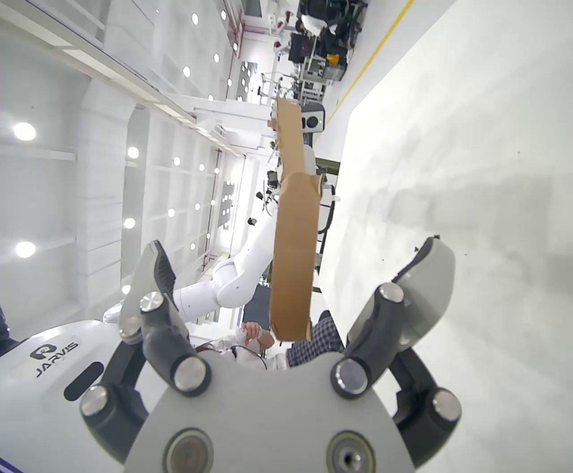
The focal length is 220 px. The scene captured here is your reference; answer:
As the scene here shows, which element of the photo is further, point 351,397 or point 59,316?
point 59,316

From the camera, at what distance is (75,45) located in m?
2.73

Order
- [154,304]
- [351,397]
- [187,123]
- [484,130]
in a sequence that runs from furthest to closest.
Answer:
1. [187,123]
2. [484,130]
3. [154,304]
4. [351,397]

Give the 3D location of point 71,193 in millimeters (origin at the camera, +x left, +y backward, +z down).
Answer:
(3804, -3661, -583)

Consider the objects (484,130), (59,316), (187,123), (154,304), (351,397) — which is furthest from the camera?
(187,123)

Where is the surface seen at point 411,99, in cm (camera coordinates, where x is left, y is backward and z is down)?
(-21.1, -33.0, -20.4)

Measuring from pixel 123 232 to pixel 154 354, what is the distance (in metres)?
5.51

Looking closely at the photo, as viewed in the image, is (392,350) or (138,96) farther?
(138,96)

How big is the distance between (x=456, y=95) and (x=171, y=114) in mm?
5558

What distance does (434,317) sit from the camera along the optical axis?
0.230ft

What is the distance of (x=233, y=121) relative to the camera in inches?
187.81

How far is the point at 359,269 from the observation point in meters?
0.44

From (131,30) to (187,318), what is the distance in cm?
529.5

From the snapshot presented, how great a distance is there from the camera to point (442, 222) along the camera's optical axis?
0.24 meters

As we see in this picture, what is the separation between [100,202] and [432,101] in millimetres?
5172

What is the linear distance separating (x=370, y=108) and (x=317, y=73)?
3118 millimetres

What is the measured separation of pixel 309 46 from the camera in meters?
2.68

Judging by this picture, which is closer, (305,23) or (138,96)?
(305,23)

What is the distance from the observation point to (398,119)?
36.8 cm

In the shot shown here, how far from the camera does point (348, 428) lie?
47mm

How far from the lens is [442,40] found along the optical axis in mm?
264

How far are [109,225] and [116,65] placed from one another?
2858mm

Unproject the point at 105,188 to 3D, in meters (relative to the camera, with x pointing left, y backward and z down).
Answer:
(3.386, -3.989, -0.717)
